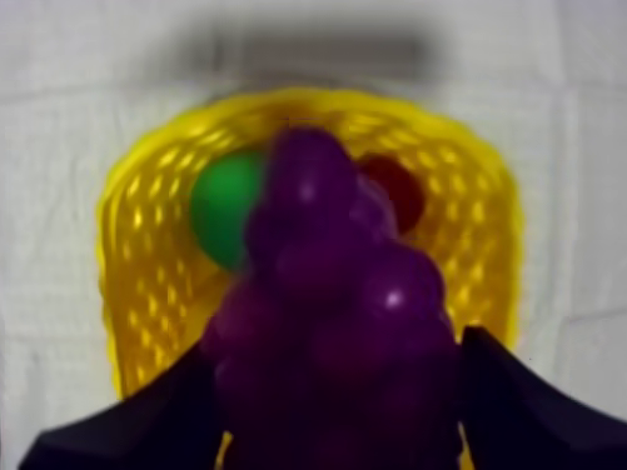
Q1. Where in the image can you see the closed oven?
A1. I can't find the closed oven in this picture.

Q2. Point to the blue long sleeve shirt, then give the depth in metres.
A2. This photo doesn't show any blue long sleeve shirt.

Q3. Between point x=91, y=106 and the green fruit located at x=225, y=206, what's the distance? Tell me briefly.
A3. About 0.128 m.

